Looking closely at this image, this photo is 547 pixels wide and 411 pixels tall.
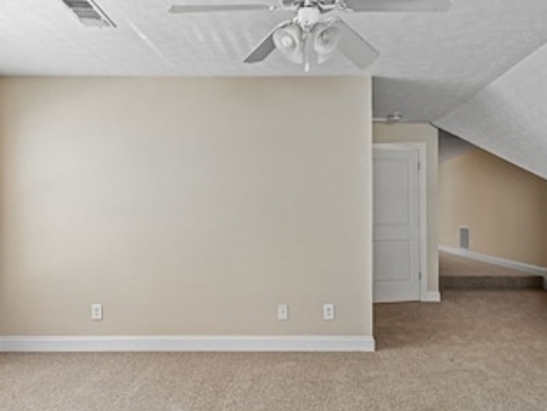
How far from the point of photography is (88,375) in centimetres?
346

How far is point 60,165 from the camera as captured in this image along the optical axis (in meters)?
4.13

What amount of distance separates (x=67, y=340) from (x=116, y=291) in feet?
1.98

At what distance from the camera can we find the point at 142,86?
4083 mm

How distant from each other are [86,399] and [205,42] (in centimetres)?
256

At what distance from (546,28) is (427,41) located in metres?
0.75

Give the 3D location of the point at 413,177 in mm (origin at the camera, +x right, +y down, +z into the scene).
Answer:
(1932, -371, 5825)

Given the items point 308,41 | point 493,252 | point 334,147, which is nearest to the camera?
point 308,41

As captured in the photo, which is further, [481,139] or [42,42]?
[481,139]

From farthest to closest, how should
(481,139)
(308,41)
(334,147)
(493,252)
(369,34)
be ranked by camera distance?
(493,252), (481,139), (334,147), (369,34), (308,41)

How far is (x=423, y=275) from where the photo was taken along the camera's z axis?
5748 mm

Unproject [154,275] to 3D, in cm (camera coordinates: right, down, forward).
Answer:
(-103, 64, 404)

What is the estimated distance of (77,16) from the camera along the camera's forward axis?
2.90 metres

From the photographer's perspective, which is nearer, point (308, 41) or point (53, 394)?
point (308, 41)

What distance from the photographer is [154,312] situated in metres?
4.03

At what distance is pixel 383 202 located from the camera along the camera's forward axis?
5783mm

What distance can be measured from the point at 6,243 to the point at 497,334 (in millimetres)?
4658

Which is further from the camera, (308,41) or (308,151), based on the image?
(308,151)

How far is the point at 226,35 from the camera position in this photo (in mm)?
3063

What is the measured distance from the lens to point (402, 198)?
579 cm

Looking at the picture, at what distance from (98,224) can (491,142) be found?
4.34 meters

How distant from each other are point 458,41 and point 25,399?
3813 mm

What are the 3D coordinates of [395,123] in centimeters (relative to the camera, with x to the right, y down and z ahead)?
(168, -110, 583)
